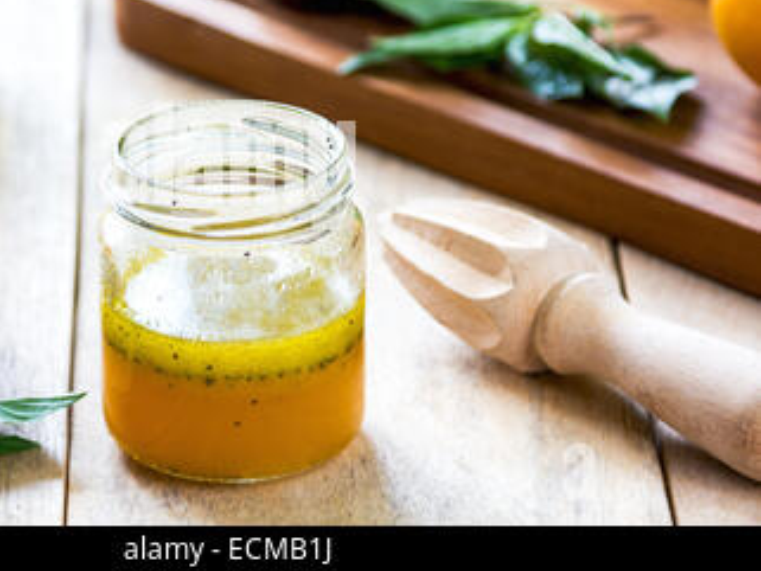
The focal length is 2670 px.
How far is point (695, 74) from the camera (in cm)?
84.5
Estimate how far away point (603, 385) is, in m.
0.72
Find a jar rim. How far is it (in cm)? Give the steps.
Location: (231, 169)
Endpoints: (110, 171), (352, 169)
Size in pixels = sqrt((352 - 110)^2 + (171 - 169)^2) = 242 px
Physical size ≈ 6.3 cm
Depth = focal length * physical size / size in pixels = 2670 * 6.3 / 242 = 69.5 cm
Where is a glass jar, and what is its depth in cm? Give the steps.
Location: (233, 290)
Endpoints: (233, 100), (233, 479)
Size in pixels = 479 - 100 = 379 px
Physical size ≈ 9.6 cm
Depth = focal length * physical size / size in pixels = 2670 * 9.6 / 379 = 67.6 cm
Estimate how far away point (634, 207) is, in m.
0.78
